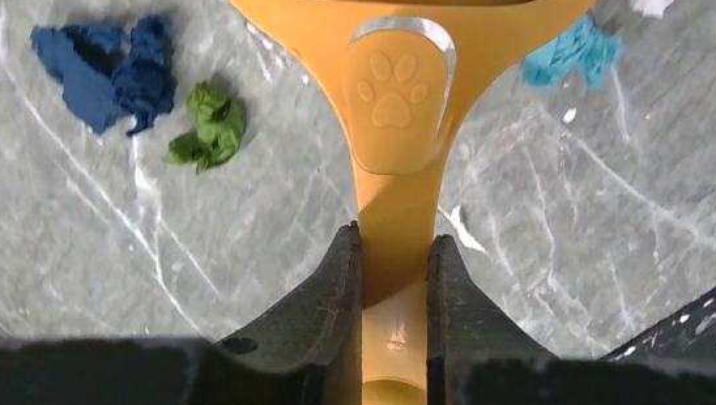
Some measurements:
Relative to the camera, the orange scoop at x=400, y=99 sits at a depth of 4.2 in.
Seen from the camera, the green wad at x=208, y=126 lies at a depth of 11.1 in.
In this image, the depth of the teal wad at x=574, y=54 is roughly 9.2 in.
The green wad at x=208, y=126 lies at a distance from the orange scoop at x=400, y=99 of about 7.6 in.
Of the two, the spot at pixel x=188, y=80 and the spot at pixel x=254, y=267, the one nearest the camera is the spot at pixel x=188, y=80.
